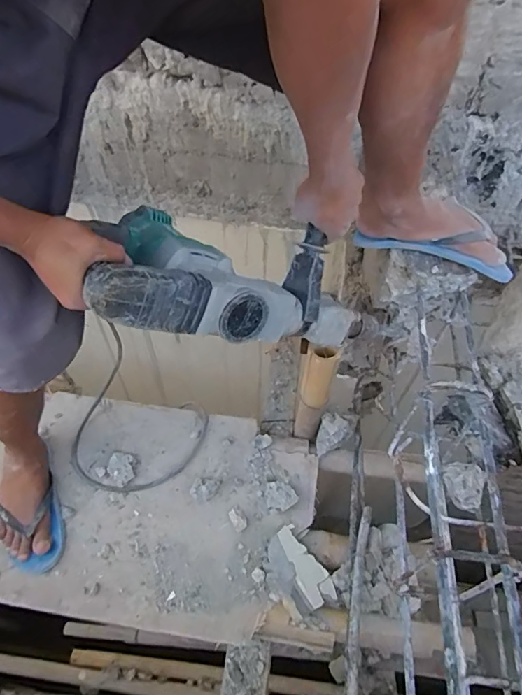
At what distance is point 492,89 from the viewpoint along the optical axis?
77.8cm

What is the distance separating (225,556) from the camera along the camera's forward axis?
79.9 centimetres

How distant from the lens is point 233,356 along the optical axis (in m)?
1.526

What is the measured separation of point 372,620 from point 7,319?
728 millimetres

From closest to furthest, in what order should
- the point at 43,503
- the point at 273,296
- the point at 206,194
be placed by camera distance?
the point at 273,296, the point at 43,503, the point at 206,194

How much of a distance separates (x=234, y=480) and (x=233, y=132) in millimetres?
708

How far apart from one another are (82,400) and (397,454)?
2.212 feet

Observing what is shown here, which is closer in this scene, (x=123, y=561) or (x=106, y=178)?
(x=123, y=561)

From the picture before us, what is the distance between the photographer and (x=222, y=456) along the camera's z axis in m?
0.914

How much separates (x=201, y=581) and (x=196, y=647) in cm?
195.9

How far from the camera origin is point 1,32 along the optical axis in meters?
0.362

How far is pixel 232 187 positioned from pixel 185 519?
2.362 ft

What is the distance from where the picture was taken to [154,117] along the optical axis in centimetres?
91.8

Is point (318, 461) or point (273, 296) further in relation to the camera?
point (318, 461)

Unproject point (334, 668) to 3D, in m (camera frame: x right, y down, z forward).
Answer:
(0.357, 1.552, 2.152)

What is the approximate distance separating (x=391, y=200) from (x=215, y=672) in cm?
244.7

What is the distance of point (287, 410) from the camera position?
1061 mm

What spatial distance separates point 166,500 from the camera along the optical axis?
0.861 metres

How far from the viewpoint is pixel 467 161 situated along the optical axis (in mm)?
888

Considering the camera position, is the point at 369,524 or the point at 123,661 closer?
the point at 369,524

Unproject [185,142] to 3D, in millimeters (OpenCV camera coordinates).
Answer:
(-163, -440, 953)

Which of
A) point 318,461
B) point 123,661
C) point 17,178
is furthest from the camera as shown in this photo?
point 123,661

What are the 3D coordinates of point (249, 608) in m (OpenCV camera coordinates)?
(-0.019, 0.439, 0.748)
